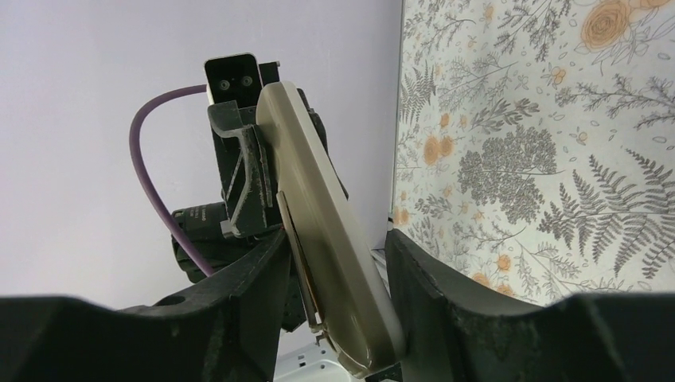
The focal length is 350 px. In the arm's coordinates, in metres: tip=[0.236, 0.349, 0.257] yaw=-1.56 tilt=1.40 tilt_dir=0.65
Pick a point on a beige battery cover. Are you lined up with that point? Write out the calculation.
Beige battery cover: pixel (359, 325)
Going straight down, the gripper lands: right of the picture
Offset right in the picture ≈ 0.041 m, after correcting for the viewing angle (in raw pixels, the point is left of the landing spot)
Offset up in the picture ≈ -0.024 m
Picture right, in the arm's axes = (cos(yaw), sin(yaw)) = (cos(-1.56), sin(-1.56)) = (0.011, -1.000)
Picture up, in the arm's axes = (-sin(yaw), cos(yaw)) = (1.000, 0.011)
Move = offset right × picture right + offset up × picture up = 0.041 × (0.011, -1.000) + (-0.024) × (1.000, 0.011) = (-0.024, -0.041) m
Goal = tip + move = (0.236, 0.349) + (-0.024, -0.041) = (0.212, 0.308) m
Length of the move = √((-0.024)² + (-0.041)²) = 0.048 m
Lined up (within 0.02 m)? 0.048 ≥ 0.02, so no
